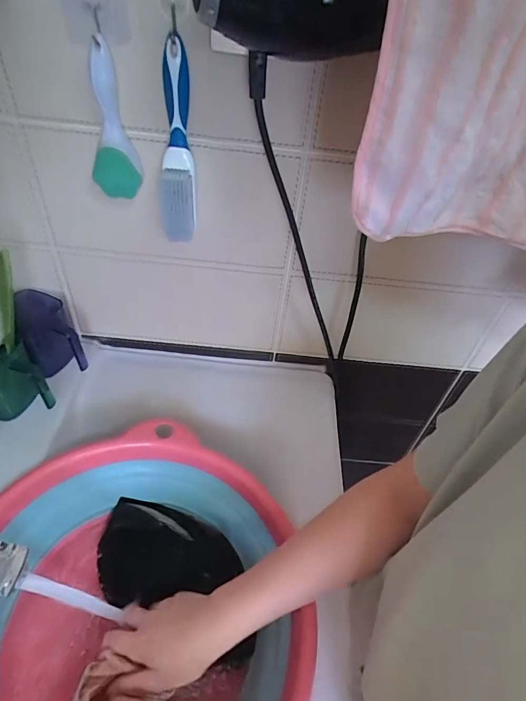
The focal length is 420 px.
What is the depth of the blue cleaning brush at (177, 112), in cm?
41.9
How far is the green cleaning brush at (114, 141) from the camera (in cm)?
41.0
